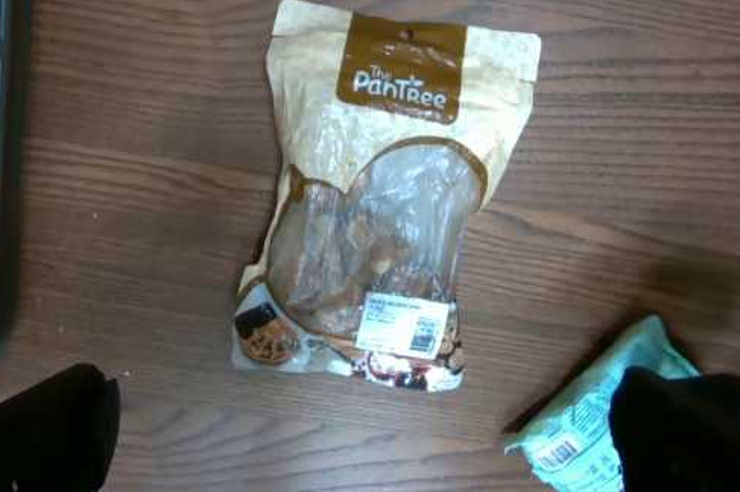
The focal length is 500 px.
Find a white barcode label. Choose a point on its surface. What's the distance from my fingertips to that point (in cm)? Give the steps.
Where the fingertips would meet: at (346, 395), depth ≈ 9.5 cm
White barcode label: at (561, 451), depth ≈ 32.1 cm
Forward = object depth - fingertip depth = 32.1 - 9.5 = 22.6 cm
Right of the fingertips ≈ 13.8 cm
Down from the fingertips ≈ 11.8 cm
Straight-line distance = sqrt(forward^2 + right^2 + down^2) = sqrt(22.6^2 + 13.8^2 + 11.8^2) = 29.0 cm
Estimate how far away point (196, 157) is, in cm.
30.9
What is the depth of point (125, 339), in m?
0.322
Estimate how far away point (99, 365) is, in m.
0.323
